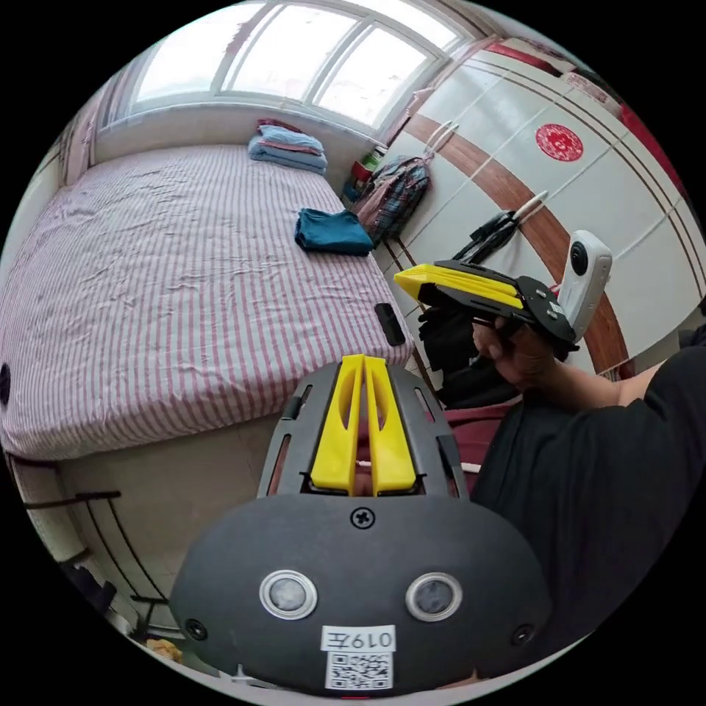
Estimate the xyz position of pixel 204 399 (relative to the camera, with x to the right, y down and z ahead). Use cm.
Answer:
(-34.8, 9.7, 39.3)

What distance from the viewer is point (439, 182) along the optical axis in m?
0.968

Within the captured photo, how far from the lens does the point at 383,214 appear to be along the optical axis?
3.931ft

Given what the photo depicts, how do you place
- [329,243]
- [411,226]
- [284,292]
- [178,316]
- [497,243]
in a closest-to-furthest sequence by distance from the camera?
[178,316]
[284,292]
[329,243]
[497,243]
[411,226]

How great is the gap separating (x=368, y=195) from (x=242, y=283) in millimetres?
1274

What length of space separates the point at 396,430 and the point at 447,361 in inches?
44.63

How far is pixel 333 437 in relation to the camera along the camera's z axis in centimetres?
7.5

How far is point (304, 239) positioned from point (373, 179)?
1.060 meters

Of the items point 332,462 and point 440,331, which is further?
point 440,331

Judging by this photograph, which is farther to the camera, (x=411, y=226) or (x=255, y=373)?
(x=411, y=226)

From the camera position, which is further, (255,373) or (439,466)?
(255,373)

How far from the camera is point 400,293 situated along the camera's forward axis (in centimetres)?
148.0

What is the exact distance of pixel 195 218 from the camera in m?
0.526

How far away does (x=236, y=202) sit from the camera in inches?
25.38

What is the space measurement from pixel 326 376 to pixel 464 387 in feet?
3.657

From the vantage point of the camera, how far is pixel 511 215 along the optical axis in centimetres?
71.4

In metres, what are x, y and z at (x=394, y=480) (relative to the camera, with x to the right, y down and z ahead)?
(0.013, 0.041, 0.061)

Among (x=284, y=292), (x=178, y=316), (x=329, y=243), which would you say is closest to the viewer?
(x=178, y=316)

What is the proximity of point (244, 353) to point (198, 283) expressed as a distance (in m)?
0.267

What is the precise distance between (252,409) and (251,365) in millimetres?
122

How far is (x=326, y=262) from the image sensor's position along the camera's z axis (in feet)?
2.375

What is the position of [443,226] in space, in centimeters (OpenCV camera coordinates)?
(53.8, -80.9, 106.6)

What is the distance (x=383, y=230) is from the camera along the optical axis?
4.212 feet
